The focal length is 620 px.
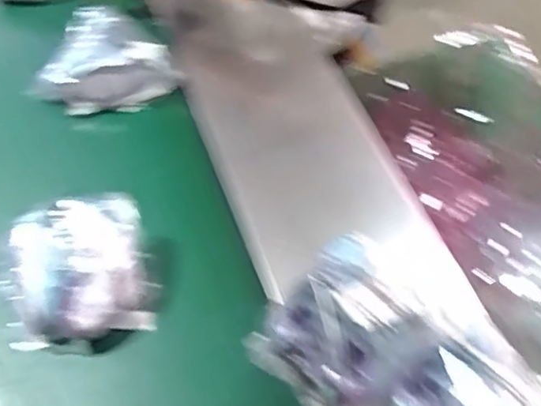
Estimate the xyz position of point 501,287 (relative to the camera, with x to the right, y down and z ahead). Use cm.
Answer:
(42.6, 15.6, 114.6)

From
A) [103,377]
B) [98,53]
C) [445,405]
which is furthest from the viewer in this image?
[98,53]

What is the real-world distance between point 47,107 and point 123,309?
46.7cm

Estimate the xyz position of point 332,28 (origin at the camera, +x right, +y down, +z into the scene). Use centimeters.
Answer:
(12.5, -34.9, 124.6)

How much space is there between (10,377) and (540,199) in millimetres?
1040

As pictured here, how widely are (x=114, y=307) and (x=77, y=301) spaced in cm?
5.1

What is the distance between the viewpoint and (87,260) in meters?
0.789

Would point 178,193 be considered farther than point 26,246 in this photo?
Yes

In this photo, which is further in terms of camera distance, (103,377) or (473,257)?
(473,257)

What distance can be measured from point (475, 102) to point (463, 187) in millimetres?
183

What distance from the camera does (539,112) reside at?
125.9 cm

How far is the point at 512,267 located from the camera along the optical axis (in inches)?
45.63

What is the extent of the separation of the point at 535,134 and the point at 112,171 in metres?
0.847

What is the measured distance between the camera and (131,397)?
2.617ft

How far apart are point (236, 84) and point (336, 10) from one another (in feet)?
0.859

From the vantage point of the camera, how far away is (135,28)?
1.085 m

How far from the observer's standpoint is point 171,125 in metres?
1.084

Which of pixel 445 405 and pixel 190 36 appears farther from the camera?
pixel 190 36

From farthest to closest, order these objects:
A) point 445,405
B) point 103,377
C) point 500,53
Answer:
point 500,53, point 103,377, point 445,405

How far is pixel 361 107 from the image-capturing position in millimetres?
1325

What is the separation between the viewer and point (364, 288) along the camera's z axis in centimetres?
65.1

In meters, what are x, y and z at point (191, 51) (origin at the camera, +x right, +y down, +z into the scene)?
(-0.164, -0.314, 1.287)

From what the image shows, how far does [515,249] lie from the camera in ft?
3.902
